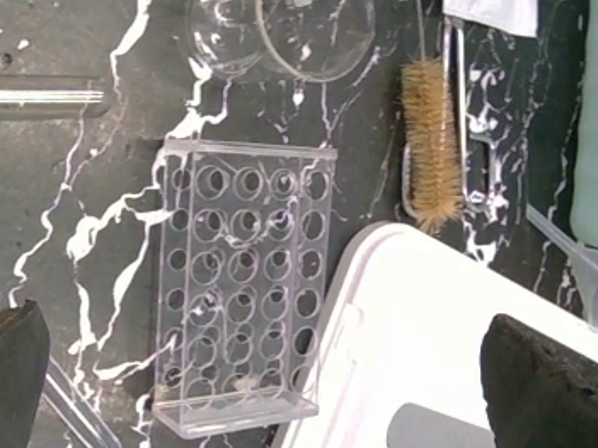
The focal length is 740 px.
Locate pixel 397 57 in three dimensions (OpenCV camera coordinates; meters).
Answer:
(0.055, -0.093, 0.415)

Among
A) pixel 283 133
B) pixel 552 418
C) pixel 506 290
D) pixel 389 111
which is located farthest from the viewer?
pixel 506 290

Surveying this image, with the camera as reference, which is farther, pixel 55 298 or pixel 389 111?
pixel 389 111

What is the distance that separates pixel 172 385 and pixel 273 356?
56 mm

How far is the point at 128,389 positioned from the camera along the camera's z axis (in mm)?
343

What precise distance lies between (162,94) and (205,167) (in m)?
0.04

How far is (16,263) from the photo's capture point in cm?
30.7

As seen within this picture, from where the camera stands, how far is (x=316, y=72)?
1.234 ft

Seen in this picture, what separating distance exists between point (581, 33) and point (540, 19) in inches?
1.75

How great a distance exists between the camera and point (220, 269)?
361 millimetres

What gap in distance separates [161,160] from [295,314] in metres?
0.11

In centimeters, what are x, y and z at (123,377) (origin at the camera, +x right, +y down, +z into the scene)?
(-8.2, 7.2, 34.2)

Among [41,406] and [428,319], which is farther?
[428,319]

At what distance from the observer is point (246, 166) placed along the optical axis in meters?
0.36

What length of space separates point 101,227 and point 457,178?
7.91 inches

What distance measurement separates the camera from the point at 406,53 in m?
0.42

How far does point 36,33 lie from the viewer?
302 millimetres

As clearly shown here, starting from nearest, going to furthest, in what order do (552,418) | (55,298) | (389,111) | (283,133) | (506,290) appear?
(552,418) → (55,298) → (283,133) → (389,111) → (506,290)

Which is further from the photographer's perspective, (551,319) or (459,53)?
(551,319)

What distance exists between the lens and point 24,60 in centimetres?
30.0

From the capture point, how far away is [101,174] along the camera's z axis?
12.77 inches

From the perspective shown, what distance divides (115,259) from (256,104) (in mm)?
104

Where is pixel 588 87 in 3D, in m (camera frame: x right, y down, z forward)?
(0.193, -0.091, 0.498)
